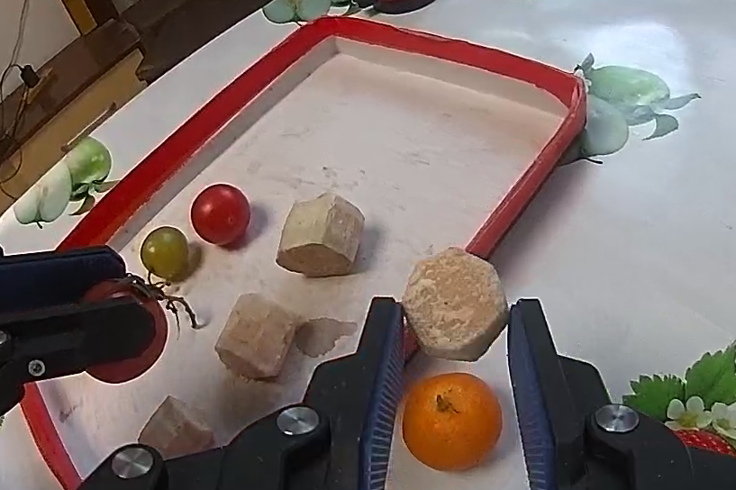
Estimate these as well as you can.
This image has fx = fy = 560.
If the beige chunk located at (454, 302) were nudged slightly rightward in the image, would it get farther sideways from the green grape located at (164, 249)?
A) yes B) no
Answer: A
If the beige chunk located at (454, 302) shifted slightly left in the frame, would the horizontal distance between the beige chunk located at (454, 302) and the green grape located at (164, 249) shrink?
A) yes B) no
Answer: A
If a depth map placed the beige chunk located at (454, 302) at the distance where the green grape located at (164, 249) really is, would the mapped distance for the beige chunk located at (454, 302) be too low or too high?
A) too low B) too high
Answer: B
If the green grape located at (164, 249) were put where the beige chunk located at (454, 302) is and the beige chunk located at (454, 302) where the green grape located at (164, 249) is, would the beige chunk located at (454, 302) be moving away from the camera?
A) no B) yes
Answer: B
